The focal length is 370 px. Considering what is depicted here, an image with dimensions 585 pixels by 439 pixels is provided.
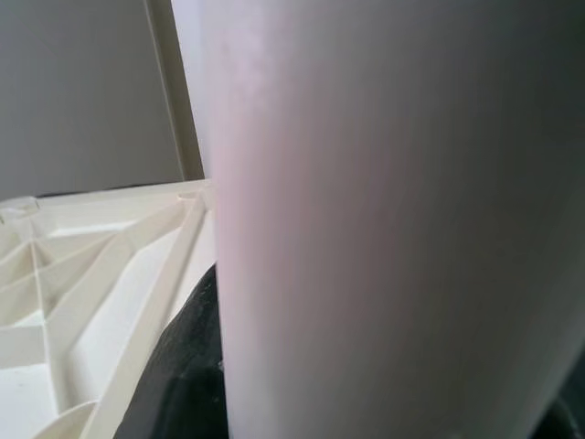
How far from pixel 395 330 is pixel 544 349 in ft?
0.089

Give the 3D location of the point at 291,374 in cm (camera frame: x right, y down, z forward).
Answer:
(0.0, 2.8, 6.4)

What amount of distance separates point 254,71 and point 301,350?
0.044 meters

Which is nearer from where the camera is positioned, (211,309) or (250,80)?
(250,80)

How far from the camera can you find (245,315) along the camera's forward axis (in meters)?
0.066

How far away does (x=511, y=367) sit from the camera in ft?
0.206

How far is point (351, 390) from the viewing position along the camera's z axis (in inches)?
2.49

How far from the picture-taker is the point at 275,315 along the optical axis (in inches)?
2.46

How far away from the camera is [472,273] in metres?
0.056

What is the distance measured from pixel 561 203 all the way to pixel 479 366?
0.096ft

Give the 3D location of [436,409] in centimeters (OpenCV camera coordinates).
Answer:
(2.5, 3.4, 6.4)

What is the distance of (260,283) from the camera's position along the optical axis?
0.205 feet

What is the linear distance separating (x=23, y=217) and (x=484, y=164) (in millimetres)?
518

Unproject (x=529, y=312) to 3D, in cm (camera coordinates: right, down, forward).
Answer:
(3.8, 1.6, 5.9)

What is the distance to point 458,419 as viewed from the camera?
6.5 cm

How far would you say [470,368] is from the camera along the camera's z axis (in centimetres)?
6.2

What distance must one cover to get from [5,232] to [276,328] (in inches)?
19.18

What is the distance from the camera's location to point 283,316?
0.062m

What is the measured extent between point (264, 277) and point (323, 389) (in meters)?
0.022
